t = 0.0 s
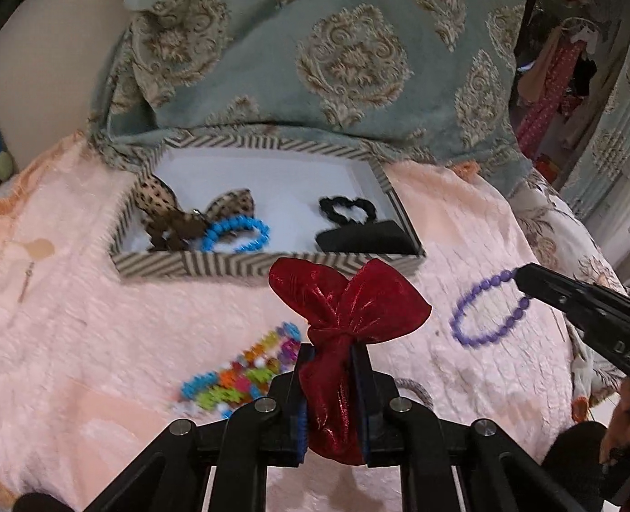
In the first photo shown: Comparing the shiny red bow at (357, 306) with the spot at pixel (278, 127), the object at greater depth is the spot at pixel (278, 127).
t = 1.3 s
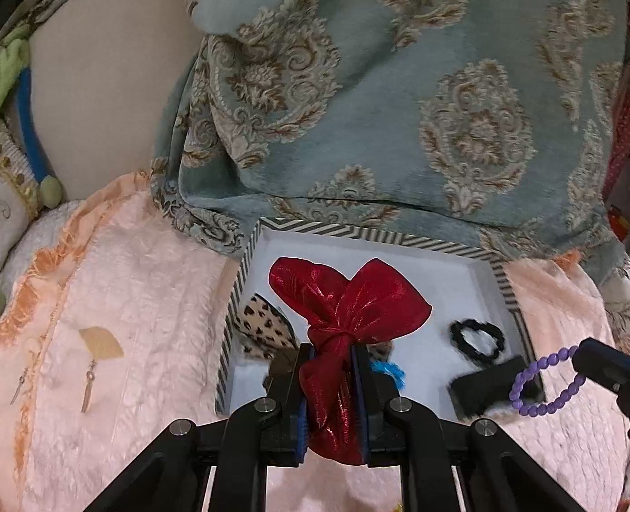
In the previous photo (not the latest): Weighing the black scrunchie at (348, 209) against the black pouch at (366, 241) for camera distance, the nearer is the black pouch.
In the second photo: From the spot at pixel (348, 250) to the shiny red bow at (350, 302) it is 217 mm.
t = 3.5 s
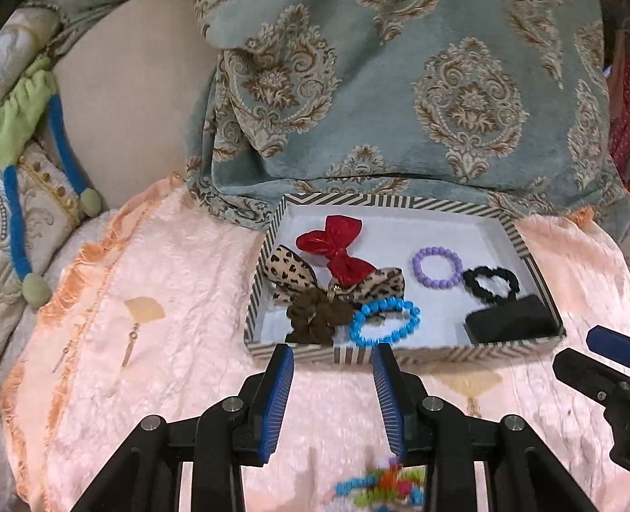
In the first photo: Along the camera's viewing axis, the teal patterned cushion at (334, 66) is 393 mm out.
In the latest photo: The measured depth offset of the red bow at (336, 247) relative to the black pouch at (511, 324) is 100 mm.
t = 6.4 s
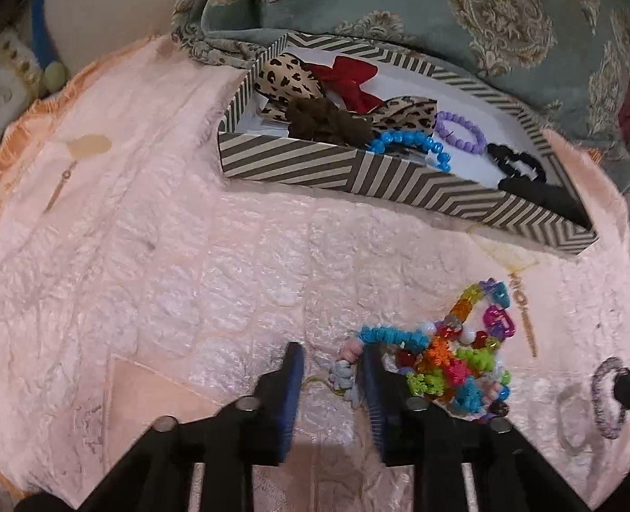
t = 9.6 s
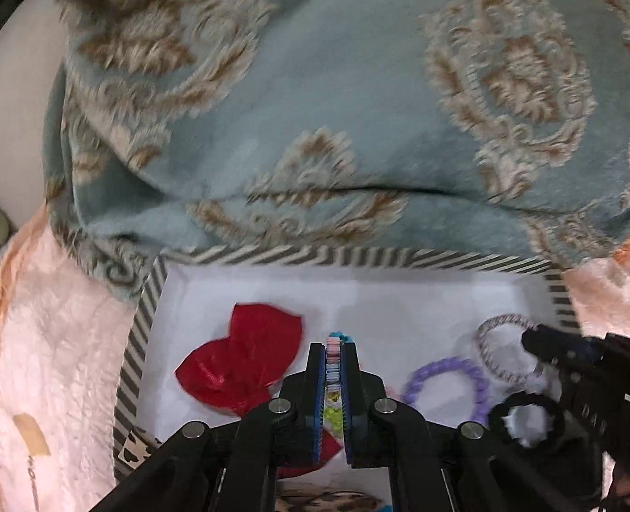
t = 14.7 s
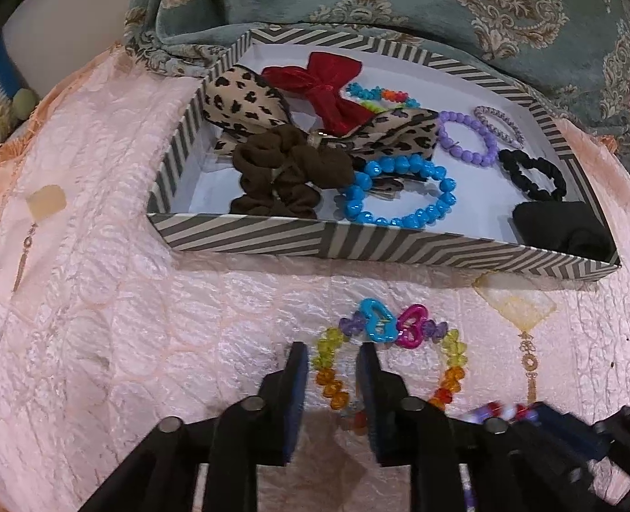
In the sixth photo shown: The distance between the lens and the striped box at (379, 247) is 119 mm.
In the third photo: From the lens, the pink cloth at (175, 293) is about 313 mm away.
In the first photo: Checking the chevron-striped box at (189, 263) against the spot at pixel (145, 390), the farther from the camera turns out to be the chevron-striped box at (189, 263).
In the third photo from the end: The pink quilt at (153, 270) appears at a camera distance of 115 mm.
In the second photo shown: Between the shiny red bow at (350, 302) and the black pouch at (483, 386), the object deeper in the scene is the black pouch.
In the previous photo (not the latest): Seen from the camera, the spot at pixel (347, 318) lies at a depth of 184 mm.
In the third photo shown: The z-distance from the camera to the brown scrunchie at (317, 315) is 246 mm.
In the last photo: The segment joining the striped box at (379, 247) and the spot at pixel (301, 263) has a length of 37 mm.
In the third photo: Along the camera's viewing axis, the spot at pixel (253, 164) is 428 mm out.
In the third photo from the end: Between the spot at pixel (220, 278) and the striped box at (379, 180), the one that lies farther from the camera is the striped box at (379, 180).
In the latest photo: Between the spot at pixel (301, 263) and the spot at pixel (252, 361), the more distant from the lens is the spot at pixel (301, 263).
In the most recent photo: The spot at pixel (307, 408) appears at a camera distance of 104 mm.
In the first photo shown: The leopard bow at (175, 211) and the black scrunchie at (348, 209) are 214 mm apart.
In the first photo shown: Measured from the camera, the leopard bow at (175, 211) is 265 mm away.
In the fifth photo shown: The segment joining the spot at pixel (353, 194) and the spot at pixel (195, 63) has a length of 170 mm.
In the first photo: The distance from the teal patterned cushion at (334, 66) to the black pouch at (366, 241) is 325 mm.
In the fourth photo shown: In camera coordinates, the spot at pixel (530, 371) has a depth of 120 mm.
